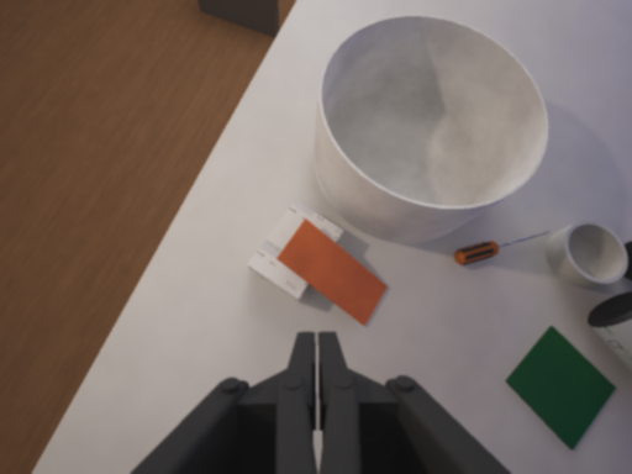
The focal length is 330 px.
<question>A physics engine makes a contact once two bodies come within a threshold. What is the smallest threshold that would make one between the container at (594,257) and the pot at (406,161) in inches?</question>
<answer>about 3.9 inches</answer>
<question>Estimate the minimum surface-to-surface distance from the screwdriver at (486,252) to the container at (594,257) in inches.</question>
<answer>about 0.3 inches</answer>
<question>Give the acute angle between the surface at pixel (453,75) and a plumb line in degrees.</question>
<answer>about 2 deg</answer>
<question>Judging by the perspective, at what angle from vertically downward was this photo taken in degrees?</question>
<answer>about 19 deg</answer>
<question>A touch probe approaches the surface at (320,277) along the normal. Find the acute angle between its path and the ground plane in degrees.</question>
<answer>about 68 deg</answer>
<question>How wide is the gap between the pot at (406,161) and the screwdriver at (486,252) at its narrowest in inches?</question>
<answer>about 0.9 inches</answer>
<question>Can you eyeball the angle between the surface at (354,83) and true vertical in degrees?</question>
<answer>about 2 deg</answer>
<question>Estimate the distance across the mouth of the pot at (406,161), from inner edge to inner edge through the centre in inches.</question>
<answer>about 9.1 inches</answer>
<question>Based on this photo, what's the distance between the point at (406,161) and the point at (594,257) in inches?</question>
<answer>about 10.6 inches</answer>
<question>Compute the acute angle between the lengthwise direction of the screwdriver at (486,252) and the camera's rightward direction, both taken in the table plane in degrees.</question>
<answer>about 16 deg</answer>
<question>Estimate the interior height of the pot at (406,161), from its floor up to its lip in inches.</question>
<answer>about 4.6 inches</answer>
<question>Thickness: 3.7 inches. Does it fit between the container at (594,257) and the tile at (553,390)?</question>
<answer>no</answer>
